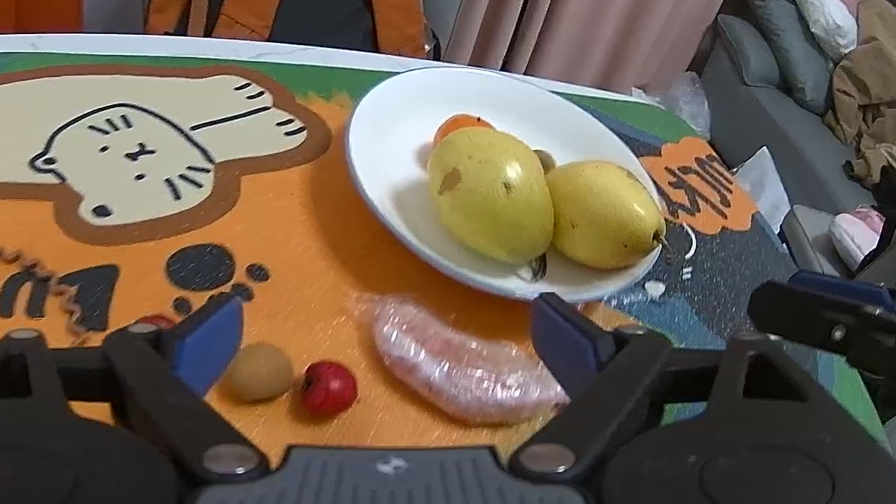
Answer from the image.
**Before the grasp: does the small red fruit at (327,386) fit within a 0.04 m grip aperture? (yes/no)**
Yes.

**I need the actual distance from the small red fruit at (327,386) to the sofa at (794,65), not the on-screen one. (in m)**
2.060 m.

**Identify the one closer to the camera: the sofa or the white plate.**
The white plate.

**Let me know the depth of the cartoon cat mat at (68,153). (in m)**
0.302 m.

